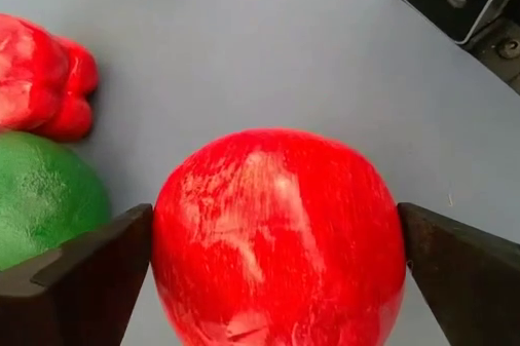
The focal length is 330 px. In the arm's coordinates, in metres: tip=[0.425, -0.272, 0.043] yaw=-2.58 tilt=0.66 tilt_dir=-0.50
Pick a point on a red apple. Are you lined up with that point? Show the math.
Red apple: at (277, 237)
Going straight down, the gripper lands at: (274, 222)
Gap right in the picture ≈ 0.008 m
Gap up in the picture ≈ -0.005 m
Picture right, in the arm's axes = (cos(yaw), sin(yaw)) = (cos(-2.58), sin(-2.58)) = (-0.846, -0.533)
Picture up, in the arm's axes = (-sin(yaw), cos(yaw)) = (0.533, -0.846)
Move = gap right × picture right + gap up × picture up = 0.008 × (-0.846, -0.533) + (-0.005) × (0.533, -0.846) = (-0.009, 0.000) m
Goal = tip + move = (0.425, -0.272) + (-0.009, 0.000) = (0.416, -0.272) m
Length of the move = √((-0.009)² + 0.000²) = 0.009 m
Lined up (within 0.02 m)? 0.009 < 0.02, so yes
